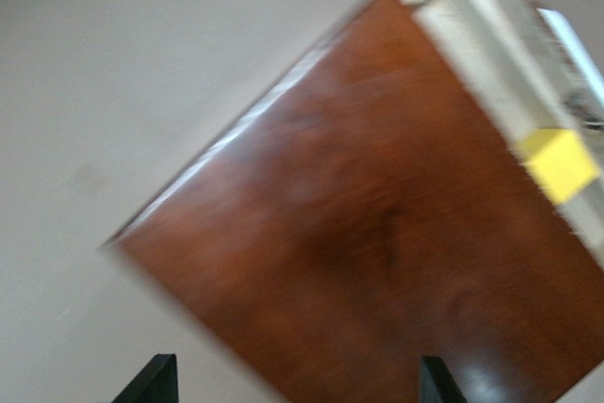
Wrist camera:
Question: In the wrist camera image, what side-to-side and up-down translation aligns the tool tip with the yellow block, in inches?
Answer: 8.2 inches to the right and 3.4 inches up

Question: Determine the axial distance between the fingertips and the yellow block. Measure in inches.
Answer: 7.6 inches

